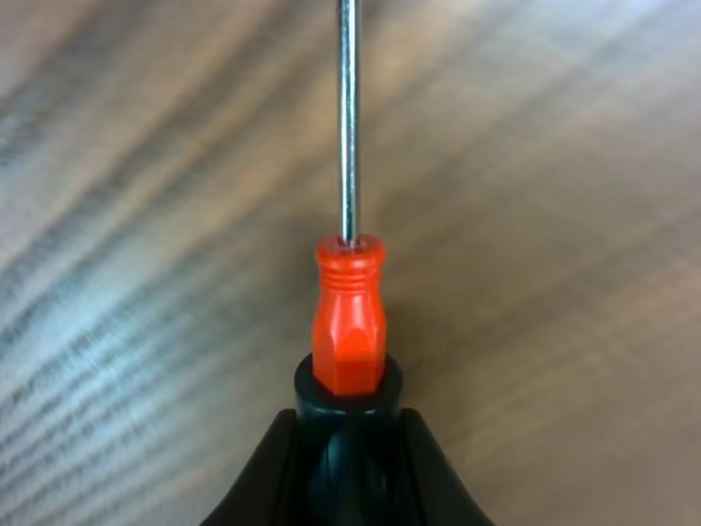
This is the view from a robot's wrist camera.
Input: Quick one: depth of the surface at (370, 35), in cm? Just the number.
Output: 6.9
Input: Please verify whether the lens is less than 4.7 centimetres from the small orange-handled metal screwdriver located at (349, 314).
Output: no
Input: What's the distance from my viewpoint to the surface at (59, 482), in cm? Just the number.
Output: 11.7
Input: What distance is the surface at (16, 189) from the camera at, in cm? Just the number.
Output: 8.1
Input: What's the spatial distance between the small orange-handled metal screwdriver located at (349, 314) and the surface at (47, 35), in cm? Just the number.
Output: 6.1
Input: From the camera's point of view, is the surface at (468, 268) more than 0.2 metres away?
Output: no
